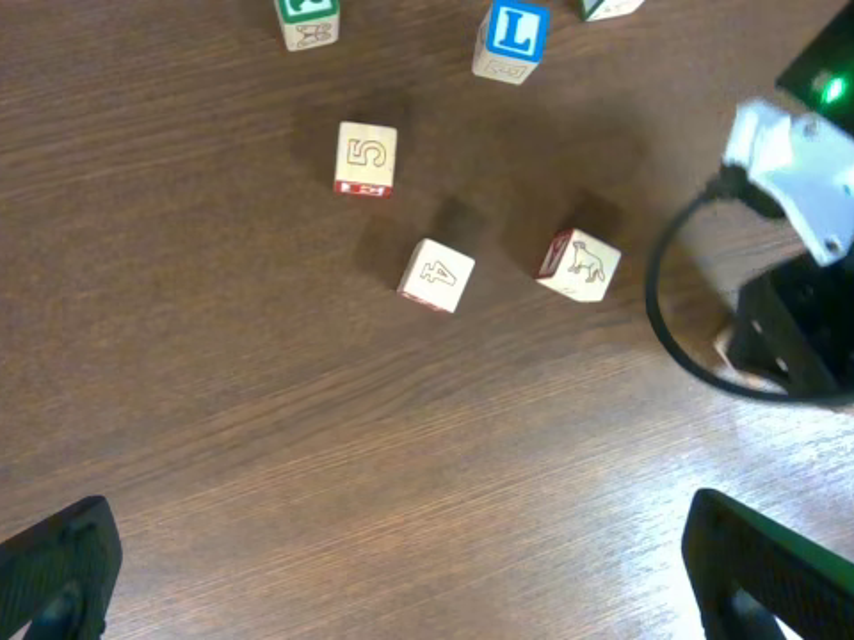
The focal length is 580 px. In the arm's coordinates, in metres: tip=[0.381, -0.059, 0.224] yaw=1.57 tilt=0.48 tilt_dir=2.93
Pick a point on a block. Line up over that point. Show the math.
Block: at (579, 265)
Spot straight below the gripper: (357, 386)
Offset right in the picture ≈ 0.118 m
Offset up in the picture ≈ 0.068 m
Picture right, in the arm's axes = (cos(yaw), sin(yaw)) = (cos(1.57), sin(1.57)) = (0.001, 1.000)
Picture up, in the arm's axes = (-sin(yaw), cos(yaw)) = (-1.000, 0.001)
Move = offset right × picture right + offset up × picture up = 0.118 × (0.001, 1.000) + 0.068 × (-1.000, 0.001) = (-0.068, 0.118) m
Goal = tip + move = (0.381, -0.059) + (-0.068, 0.118) = (0.313, 0.059) m
Distance to move = √((-0.068)² + 0.118²) = 0.136 m
Lined up before moving (within 0.02 m)? 0.136 ≥ 0.02, so no
